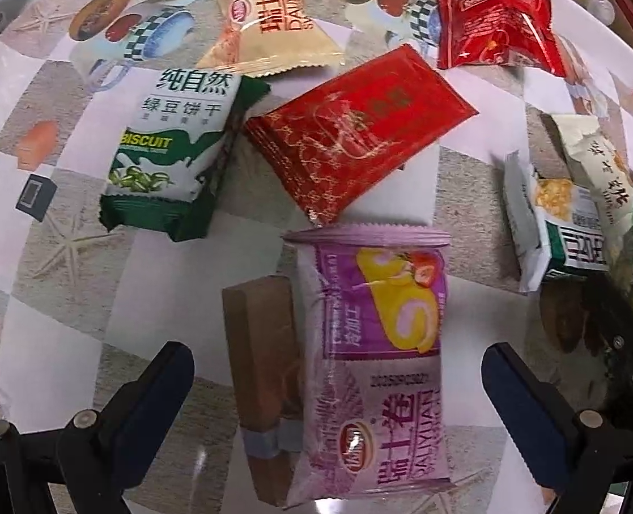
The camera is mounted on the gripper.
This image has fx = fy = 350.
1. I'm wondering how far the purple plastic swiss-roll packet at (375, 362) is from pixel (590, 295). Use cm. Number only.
11.4
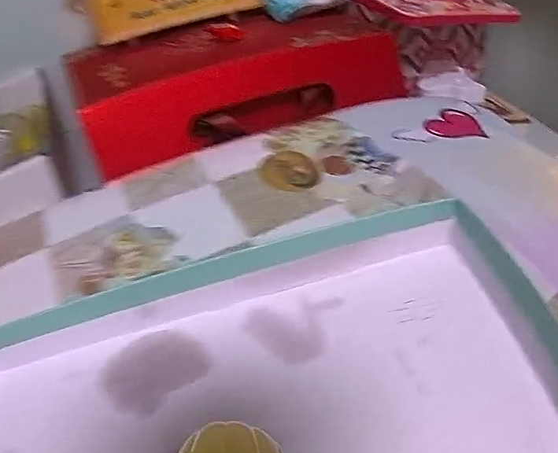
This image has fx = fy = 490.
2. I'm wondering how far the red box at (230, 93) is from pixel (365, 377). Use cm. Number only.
31.8
